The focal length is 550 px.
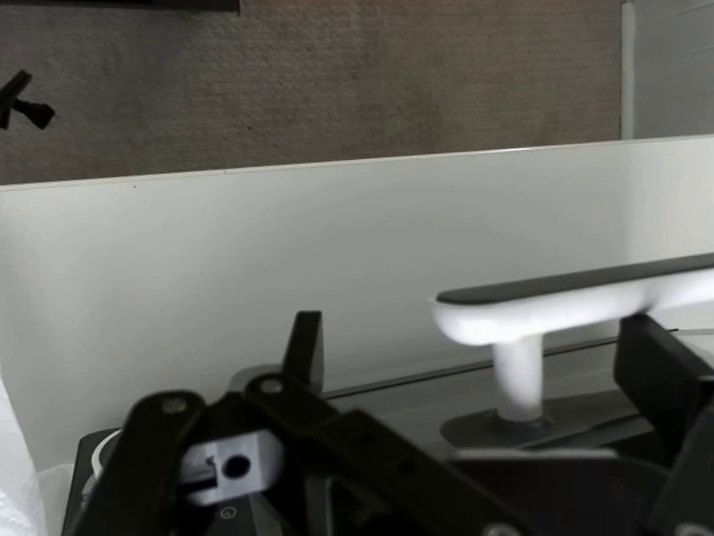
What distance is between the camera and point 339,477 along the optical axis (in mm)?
87

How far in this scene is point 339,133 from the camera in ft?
3.500

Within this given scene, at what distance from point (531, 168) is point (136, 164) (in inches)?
31.94

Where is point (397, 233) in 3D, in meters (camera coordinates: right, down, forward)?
(0.024, -0.021, 0.325)

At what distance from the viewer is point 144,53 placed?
0.941 meters

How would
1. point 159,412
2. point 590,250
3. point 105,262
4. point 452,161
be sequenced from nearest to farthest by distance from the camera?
point 159,412 < point 105,262 < point 452,161 < point 590,250

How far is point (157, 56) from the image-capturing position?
0.948 meters

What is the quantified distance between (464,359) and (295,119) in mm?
781

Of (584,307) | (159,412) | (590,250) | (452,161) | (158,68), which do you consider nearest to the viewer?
(159,412)

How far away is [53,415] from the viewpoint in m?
0.286

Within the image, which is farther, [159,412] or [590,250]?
[590,250]

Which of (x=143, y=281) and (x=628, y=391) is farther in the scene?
(x=143, y=281)

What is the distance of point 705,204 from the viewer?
0.400 m

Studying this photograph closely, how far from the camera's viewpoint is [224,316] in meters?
0.303

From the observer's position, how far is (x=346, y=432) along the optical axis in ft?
0.305

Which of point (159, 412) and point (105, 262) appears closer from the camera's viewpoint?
point (159, 412)

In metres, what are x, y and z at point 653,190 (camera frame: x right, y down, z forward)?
(0.208, -0.054, 0.381)

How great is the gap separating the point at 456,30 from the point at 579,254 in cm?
87.1

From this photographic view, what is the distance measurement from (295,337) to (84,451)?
17.4 centimetres

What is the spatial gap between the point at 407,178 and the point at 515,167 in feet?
0.240

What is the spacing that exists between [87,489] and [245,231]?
0.141m

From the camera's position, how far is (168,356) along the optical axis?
0.977 feet

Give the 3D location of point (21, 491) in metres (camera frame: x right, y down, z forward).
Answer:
(-0.133, 0.089, 0.218)
